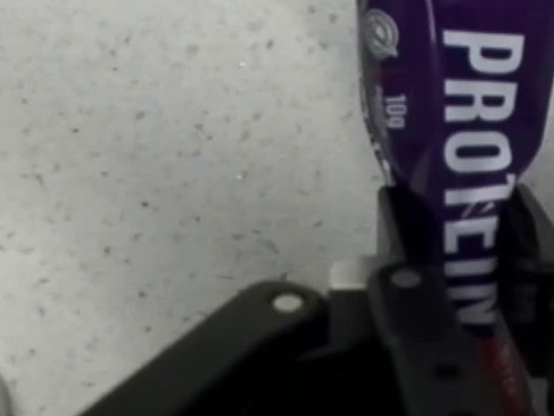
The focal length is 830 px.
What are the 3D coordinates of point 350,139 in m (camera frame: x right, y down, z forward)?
(0.021, -0.020, 0.235)

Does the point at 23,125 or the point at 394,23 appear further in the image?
the point at 23,125

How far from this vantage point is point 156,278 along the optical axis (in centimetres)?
25.6

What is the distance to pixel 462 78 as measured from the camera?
0.469 ft

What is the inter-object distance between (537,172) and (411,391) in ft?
0.508

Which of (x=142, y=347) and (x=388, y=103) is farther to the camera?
(x=142, y=347)

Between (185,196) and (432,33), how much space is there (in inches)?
4.81

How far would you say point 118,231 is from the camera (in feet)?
0.827

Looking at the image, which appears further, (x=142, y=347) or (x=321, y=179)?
(x=142, y=347)

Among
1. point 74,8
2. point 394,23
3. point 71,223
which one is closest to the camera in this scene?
point 394,23

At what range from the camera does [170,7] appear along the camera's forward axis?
22.6 centimetres

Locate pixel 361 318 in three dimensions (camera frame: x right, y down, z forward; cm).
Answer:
(1.3, 1.7, 12.7)

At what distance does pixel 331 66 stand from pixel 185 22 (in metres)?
0.042

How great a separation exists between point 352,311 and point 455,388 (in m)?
0.037

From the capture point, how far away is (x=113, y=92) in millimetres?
237

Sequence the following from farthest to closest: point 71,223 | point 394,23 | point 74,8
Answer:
point 71,223 > point 74,8 > point 394,23

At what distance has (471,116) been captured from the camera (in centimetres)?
14.7

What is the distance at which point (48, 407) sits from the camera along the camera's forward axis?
276 millimetres

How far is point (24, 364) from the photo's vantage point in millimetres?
271

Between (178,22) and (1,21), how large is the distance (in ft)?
0.163

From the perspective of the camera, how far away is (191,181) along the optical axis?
0.244 m

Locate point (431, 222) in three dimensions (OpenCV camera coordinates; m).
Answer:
(0.029, 0.003, 0.155)
